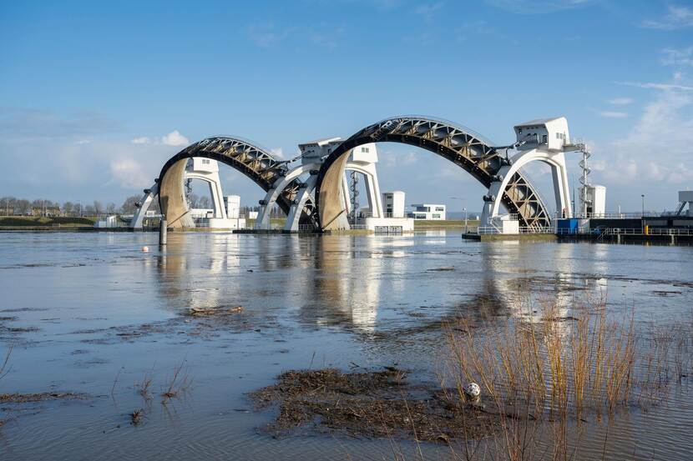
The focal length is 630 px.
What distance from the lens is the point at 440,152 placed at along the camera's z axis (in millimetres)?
71438

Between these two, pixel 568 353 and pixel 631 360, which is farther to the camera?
pixel 568 353

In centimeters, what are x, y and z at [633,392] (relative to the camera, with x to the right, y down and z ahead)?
(393, 222, 865)

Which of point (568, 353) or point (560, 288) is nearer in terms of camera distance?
point (568, 353)

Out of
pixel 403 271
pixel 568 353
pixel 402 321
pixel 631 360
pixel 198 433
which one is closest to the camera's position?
pixel 198 433

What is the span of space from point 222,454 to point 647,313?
1260cm

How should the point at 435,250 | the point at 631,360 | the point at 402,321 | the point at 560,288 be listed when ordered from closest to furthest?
the point at 631,360
the point at 402,321
the point at 560,288
the point at 435,250

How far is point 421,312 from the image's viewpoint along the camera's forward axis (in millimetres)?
16141

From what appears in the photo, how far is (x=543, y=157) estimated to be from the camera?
68.6 metres

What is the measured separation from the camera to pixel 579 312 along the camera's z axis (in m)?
15.4

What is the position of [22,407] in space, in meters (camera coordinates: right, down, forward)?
(-4.10, 2.24, 8.00)

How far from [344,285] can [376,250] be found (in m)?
25.8

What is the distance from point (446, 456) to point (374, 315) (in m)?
9.21

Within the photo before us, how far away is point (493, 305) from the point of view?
1712 centimetres

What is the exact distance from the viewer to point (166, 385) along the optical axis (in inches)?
356

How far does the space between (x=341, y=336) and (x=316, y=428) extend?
18.0 ft

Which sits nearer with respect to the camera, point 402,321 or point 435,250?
point 402,321

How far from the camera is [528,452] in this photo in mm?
6461

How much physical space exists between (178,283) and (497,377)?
16604 millimetres

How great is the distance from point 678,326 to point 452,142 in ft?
189

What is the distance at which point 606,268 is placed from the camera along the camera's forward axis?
31.1m

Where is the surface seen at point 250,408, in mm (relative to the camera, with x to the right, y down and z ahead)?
(-1230, 2280, 8062)

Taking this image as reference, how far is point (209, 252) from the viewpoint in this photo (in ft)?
149
